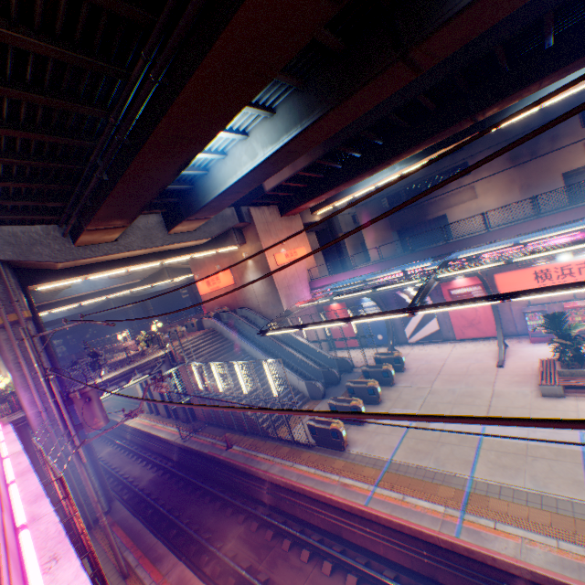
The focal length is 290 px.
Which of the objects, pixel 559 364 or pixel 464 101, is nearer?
pixel 559 364

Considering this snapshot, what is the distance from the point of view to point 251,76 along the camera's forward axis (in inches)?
294

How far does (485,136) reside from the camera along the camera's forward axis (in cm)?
3328

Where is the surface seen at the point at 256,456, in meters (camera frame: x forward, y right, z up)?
(15.76, -1.95, -8.84)

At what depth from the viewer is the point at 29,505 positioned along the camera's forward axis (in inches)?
215

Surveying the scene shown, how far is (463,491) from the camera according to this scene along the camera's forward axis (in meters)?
9.84

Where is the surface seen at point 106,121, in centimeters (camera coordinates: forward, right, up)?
(972, -618, 569)

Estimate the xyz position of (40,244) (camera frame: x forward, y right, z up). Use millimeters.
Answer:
(14820, -12759, 2431)

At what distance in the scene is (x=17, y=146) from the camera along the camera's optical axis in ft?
31.9

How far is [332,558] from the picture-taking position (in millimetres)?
10234

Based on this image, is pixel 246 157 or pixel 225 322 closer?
pixel 246 157

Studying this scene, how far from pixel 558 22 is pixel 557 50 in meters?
1.37

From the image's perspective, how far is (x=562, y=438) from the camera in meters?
10.6

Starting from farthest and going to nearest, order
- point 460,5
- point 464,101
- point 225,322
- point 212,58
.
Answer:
point 225,322 > point 464,101 > point 460,5 > point 212,58

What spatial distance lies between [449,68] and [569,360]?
14.6 m

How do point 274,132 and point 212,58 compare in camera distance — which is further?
point 274,132

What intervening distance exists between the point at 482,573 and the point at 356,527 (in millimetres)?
4047

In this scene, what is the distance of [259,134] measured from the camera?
1280 cm

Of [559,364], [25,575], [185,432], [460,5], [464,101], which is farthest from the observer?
[185,432]

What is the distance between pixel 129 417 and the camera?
39.0 feet

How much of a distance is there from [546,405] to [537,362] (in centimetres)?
411

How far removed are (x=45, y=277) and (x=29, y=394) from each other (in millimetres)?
6040

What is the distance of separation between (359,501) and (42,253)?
18415 millimetres
